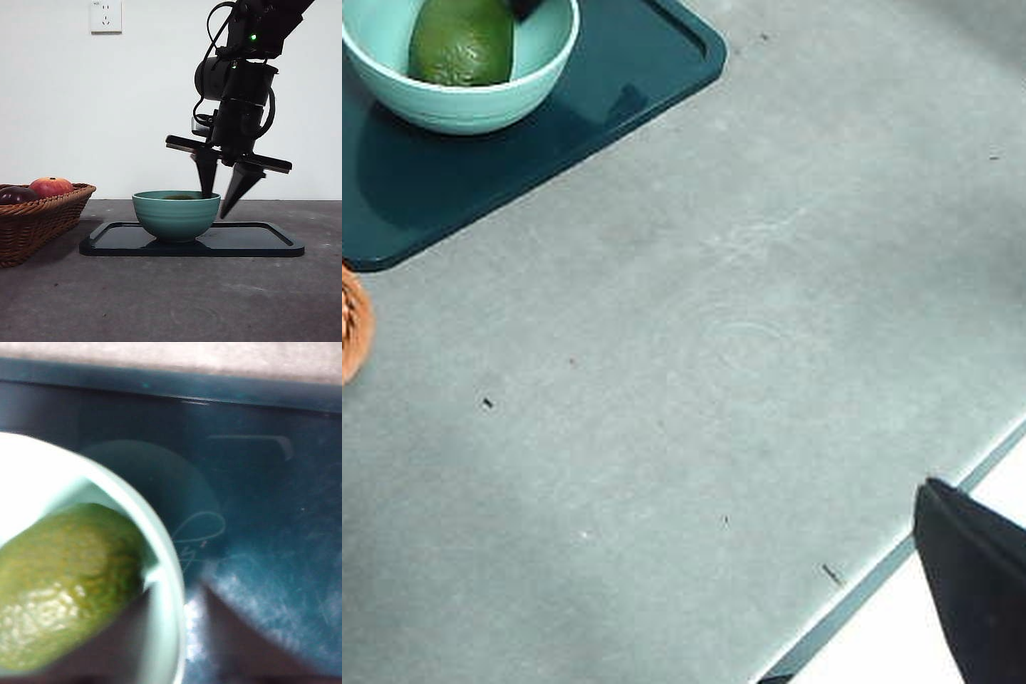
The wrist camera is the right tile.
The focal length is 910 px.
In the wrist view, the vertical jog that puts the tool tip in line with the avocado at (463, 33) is 3.0 cm up.
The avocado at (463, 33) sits 46.1 cm from the camera.
